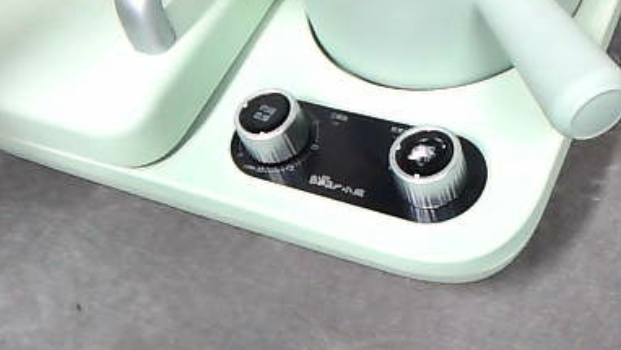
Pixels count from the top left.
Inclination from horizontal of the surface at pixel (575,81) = 9°
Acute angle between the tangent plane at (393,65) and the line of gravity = 0°
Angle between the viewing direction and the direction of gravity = 39°
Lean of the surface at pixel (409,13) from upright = 2°
